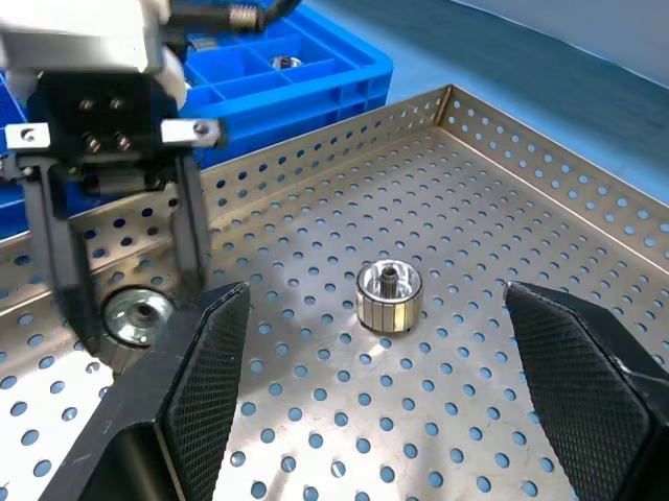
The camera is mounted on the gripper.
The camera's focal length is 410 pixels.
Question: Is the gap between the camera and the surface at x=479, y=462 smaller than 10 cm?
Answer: Nope

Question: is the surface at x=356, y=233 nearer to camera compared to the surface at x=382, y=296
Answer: Nope

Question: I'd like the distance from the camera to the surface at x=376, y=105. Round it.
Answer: About 33 cm.

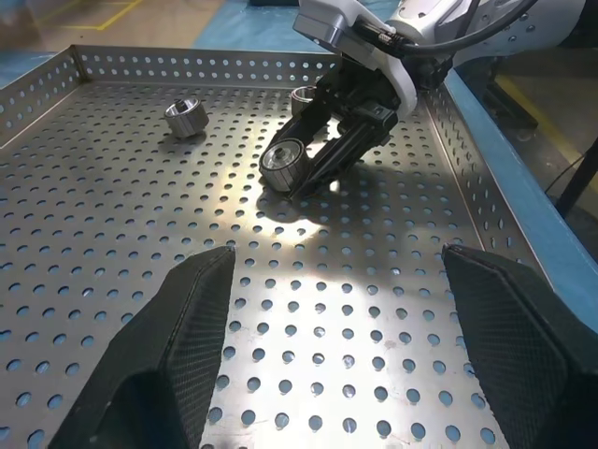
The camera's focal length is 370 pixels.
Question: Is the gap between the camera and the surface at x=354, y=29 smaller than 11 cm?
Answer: Nope

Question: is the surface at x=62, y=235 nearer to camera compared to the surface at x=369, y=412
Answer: Nope

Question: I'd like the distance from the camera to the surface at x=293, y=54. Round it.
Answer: About 40 cm.

